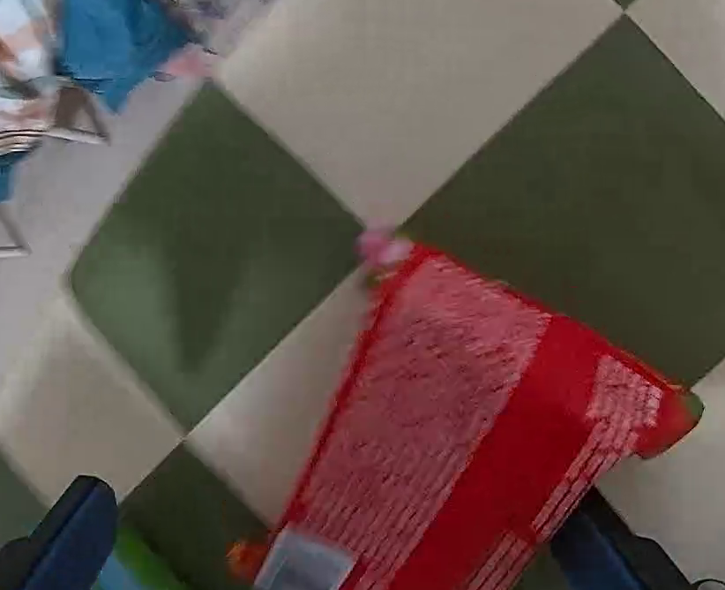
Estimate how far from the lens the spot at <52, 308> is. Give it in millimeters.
about 139 mm
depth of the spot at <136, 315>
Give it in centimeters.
about 13.1 cm
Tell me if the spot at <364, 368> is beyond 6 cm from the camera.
yes
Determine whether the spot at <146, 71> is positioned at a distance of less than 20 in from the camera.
no
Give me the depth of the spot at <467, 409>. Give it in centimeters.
about 8.8 cm
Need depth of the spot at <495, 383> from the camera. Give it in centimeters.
about 8.6 cm
